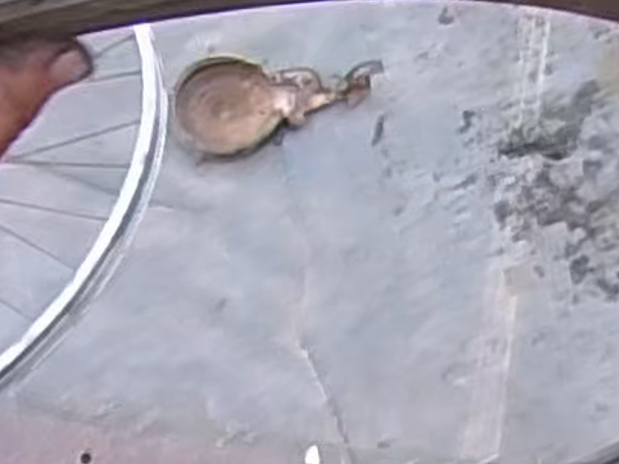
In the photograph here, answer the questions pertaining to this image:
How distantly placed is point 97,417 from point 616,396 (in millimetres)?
439

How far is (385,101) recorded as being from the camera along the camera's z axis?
0.985 metres

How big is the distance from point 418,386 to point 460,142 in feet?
0.815

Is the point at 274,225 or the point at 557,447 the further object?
the point at 274,225

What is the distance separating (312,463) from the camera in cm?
82.9

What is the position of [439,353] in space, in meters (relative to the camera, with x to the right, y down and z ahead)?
(0.113, 0.106, 0.876)

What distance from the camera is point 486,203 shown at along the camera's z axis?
936 mm

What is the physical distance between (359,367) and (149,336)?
18.3 centimetres

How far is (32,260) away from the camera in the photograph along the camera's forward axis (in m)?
0.916

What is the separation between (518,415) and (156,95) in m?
0.402

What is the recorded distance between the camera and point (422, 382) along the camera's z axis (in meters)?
0.864

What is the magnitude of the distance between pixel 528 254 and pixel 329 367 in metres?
0.211

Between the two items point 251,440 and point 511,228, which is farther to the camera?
point 511,228

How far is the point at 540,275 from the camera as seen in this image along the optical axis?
91.0 cm

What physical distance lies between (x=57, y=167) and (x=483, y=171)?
39.7 cm

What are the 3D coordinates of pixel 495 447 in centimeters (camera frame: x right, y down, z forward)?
(15.5, 18.0, 83.4)

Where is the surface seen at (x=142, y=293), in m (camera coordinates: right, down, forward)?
(-0.146, 0.055, 0.891)

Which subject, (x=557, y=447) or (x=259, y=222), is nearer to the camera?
(x=557, y=447)

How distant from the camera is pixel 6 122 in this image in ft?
0.912

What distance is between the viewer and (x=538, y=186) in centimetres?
94.1

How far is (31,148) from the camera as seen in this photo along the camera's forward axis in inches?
37.73
